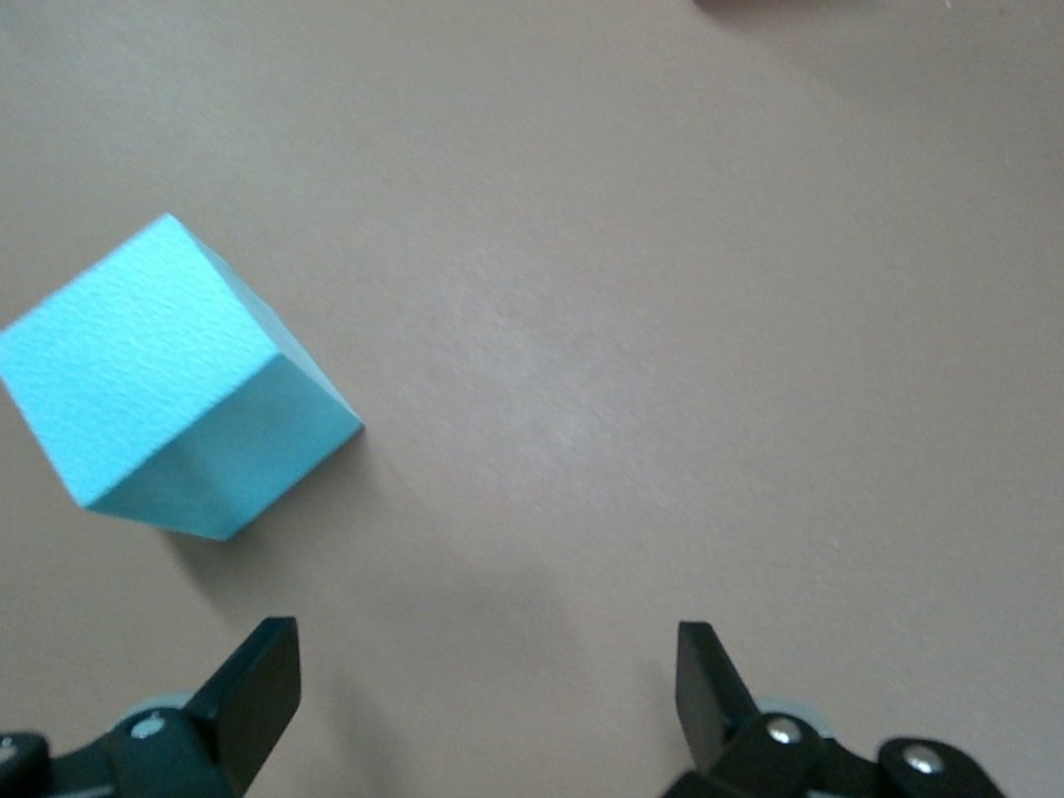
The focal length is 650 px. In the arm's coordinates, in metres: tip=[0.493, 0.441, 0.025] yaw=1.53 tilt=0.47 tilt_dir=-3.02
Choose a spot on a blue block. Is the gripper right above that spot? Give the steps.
Blue block: pixel (172, 399)
Where the gripper would land: (509, 634)
Offset right in the image ≈ -0.077 m
Offset up in the image ≈ 0.057 m
Image right, in the arm's axes = (cos(yaw), sin(yaw)) = (cos(1.53), sin(1.53)) = (0.041, 0.999)
Image up, in the arm's axes = (-sin(yaw), cos(yaw)) = (-0.999, 0.041)
Move = offset right · image right + offset up · image up = -0.077 · (0.041, 0.999) + 0.057 · (-0.999, 0.041) = (-0.060, -0.075) m
New position = tip + move = (0.493, 0.441) + (-0.060, -0.075) = (0.433, 0.366) m
Distance to move = √((-0.060)² + (-0.075)²) = 0.096 m
Lined up (within 0.02 m)? 0.096 ≥ 0.02, so no
